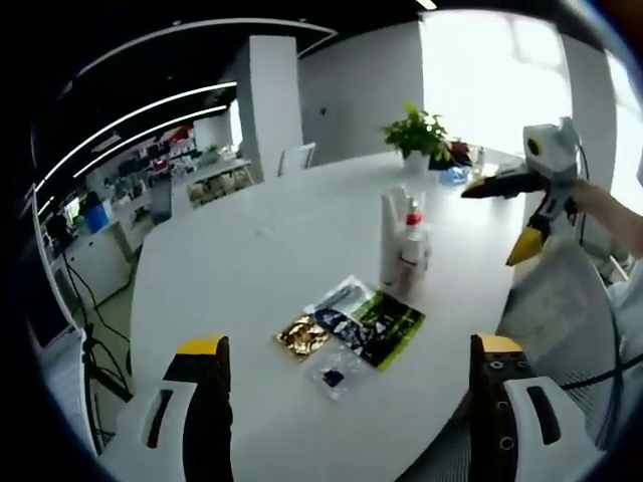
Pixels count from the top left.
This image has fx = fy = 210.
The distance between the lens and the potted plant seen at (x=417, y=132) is 91.5 cm.
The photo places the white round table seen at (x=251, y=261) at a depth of 46.4 cm.
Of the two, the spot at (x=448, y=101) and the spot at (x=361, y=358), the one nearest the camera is the spot at (x=361, y=358).
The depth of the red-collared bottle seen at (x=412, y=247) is 28.5 cm.
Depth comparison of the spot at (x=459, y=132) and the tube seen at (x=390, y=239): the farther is the spot at (x=459, y=132).
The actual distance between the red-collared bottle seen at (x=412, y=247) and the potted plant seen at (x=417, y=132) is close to 90.2 cm.
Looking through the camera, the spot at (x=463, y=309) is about 30.3 cm away.
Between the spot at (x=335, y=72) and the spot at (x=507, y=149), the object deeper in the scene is the spot at (x=335, y=72).
